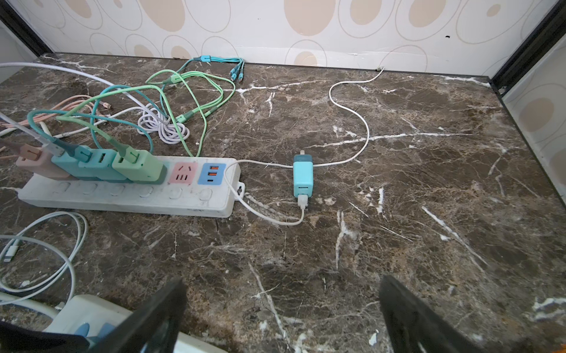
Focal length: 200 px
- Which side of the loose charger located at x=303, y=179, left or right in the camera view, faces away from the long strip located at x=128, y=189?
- Right
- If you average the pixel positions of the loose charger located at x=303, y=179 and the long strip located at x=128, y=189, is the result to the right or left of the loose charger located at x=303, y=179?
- Left
